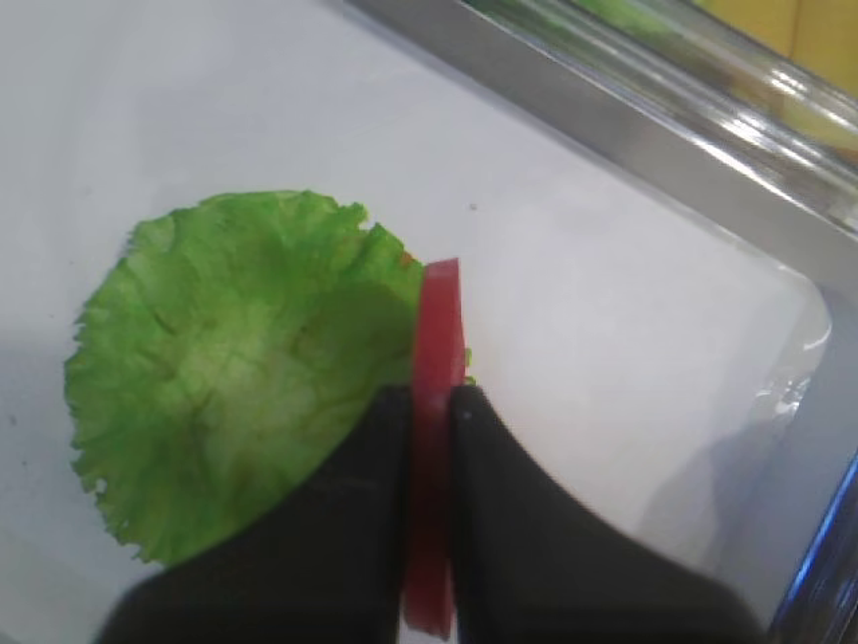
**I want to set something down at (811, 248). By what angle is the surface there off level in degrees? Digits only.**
67

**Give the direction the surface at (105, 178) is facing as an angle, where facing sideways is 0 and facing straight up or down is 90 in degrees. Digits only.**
90

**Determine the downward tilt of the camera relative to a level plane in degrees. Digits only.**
84

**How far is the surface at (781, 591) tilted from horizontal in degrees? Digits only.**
80

